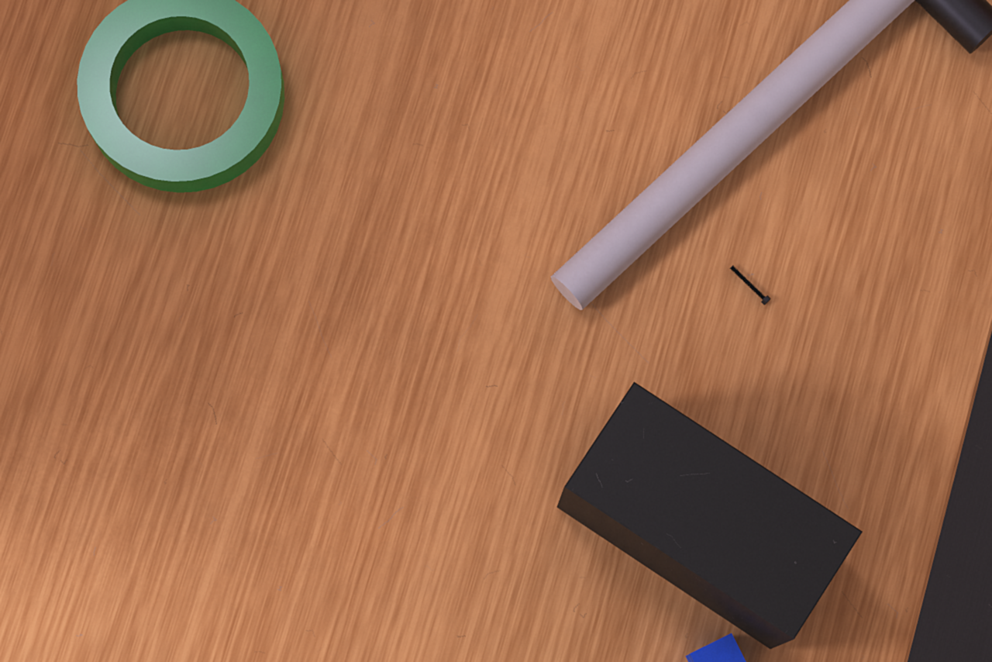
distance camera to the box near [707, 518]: 1.1 m
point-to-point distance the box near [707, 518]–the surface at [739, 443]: 0.1 m
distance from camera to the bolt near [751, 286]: 1.2 m
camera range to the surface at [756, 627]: 1.2 m
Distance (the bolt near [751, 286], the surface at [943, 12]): 0.2 m
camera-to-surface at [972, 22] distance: 1.3 m
